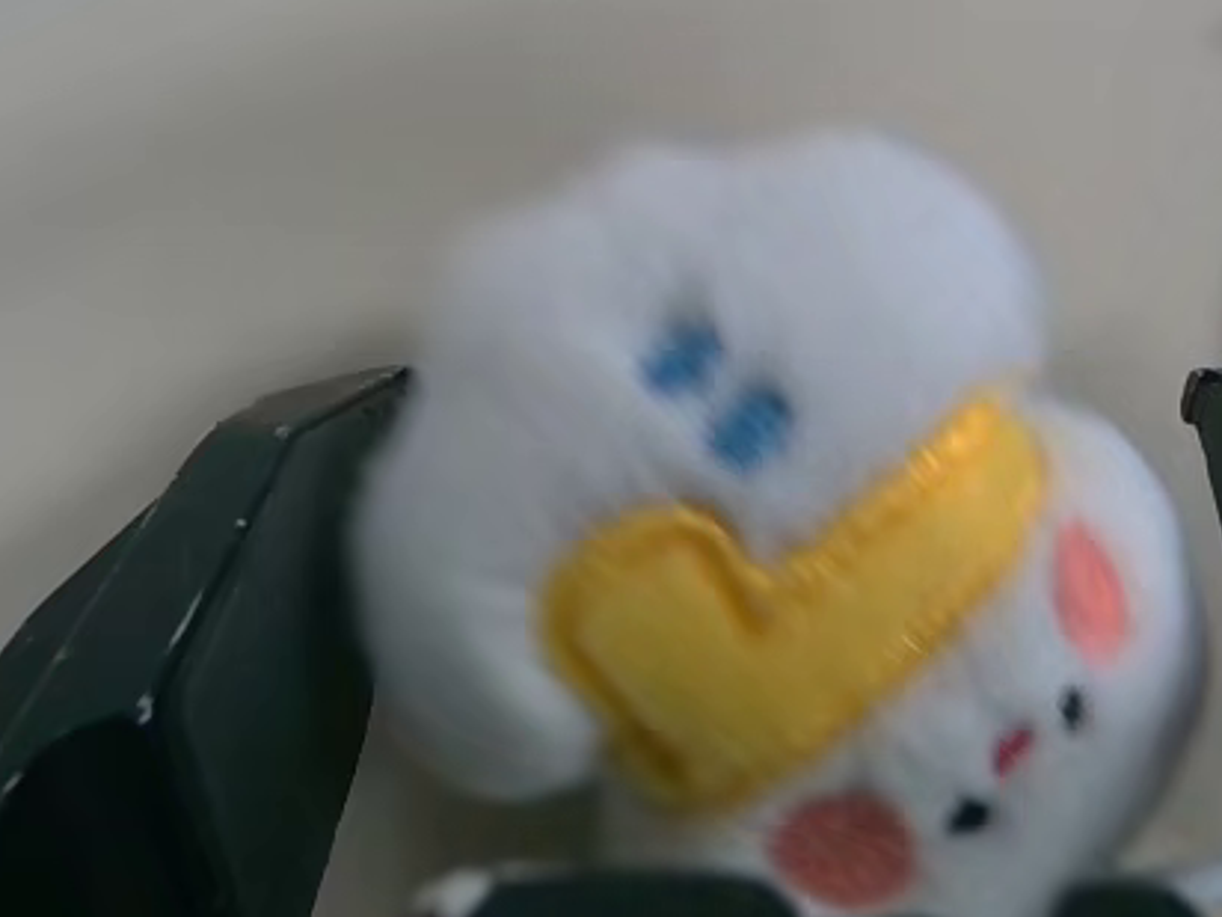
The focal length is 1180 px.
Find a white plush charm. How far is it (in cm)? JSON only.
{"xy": [778, 485], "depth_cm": 7.8}
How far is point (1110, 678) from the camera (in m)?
0.08
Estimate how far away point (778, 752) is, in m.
0.08
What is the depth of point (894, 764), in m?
0.08
